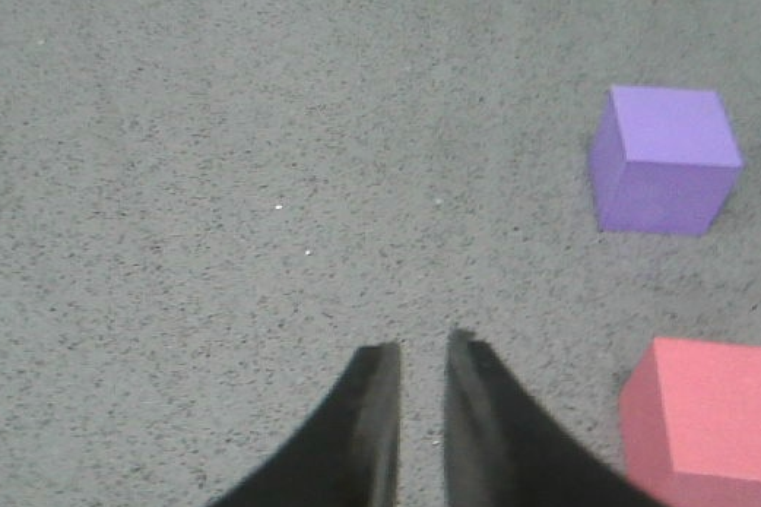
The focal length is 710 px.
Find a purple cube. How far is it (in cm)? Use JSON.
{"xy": [665, 159], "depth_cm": 37.5}
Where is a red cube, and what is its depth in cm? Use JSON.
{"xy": [720, 439], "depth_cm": 28.0}
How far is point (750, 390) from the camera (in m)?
0.294
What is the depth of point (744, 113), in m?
0.494
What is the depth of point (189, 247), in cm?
39.9
